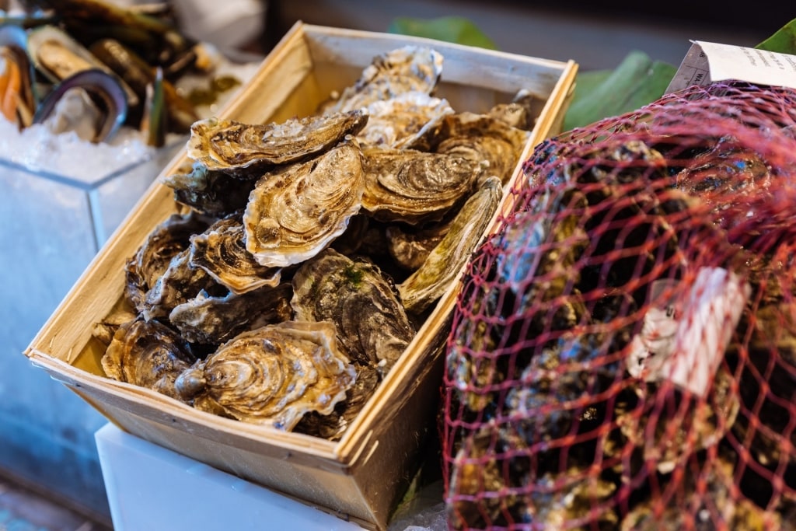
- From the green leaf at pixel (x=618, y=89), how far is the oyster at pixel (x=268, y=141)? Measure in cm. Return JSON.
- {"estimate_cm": 32.9}
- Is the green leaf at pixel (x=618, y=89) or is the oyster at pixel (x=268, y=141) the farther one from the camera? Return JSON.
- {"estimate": "green leaf"}
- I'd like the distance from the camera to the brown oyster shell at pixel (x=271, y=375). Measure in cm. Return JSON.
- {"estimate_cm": 48.6}
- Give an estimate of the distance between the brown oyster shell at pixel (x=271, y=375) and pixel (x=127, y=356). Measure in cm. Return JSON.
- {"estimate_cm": 10.6}
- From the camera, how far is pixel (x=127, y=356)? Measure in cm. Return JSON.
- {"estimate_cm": 53.7}
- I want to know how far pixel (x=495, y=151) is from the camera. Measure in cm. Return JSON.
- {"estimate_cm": 61.0}
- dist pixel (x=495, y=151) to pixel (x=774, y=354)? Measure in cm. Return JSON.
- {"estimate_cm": 25.9}
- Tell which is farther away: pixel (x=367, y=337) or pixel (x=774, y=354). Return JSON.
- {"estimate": "pixel (x=367, y=337)"}
